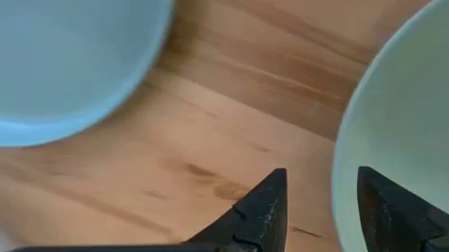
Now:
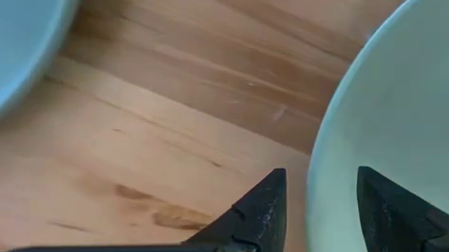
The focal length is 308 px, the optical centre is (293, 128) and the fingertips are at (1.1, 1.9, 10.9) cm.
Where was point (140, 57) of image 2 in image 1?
[210, 67]
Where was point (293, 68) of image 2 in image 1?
[323, 73]
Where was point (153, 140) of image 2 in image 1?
[217, 130]
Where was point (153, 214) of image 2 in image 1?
[215, 188]
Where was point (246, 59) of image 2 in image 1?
[287, 66]
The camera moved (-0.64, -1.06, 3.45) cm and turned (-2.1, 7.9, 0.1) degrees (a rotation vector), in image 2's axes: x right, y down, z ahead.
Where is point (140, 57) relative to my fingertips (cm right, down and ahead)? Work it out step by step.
Match in image 1: (210, 67)
Lens distortion: small, but the point shifts too little to triangulate reliably
Estimated depth ≈ 12.6 cm
Right of the camera = (x - centre x) * depth / focal length = (140 - 293) * 12.6 / 308 = -6.3 cm
Down from the camera = (y - centre y) * depth / focal length = (57 - 128) * 12.6 / 308 = -2.9 cm
From the fingertips = (right, down, depth) - fingertips = (-6.3, -2.9, 12.6) - (1.1, 1.9, 10.9) = (-7.4, -4.8, 1.7) cm
Is that point where the fingertips would close? no
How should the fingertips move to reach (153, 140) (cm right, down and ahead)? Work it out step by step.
Match in image 1: (217, 130)
Lens distortion: small
Without the rotation = (217, 130) rotated by (2.1, -7.9, -0.1) degrees = (170, 119)
Shift in y = 119 - 140 = -21 px
Pixels from centre = 119 - 128 = -9 px
Depth = (focal length * move down - pixels from centre * move ahead) / shift = (308 * (-1.06) - (-9) * 3.45) / (-21) = (-326.48 - (-31.05)) / (-21) = -295.43 / (-21) = 14.1 cm
Right of the camera = (x - centre x) * depth / focal length = (153 - 293) * 14.1 / 308 = -6.4 cm
Down from the camera = (y - centre y) * depth / focal length = (140 - 128) * 14.1 / 308 = 0.5 cm
From the fingertips = (right, down, depth) - fingertips = (-6.4, 0.5, 14.1) - (1.1, 1.9, 10.9) = (-7.5, -1.4, 3.2) cm
Is that point where the fingertips would close? no
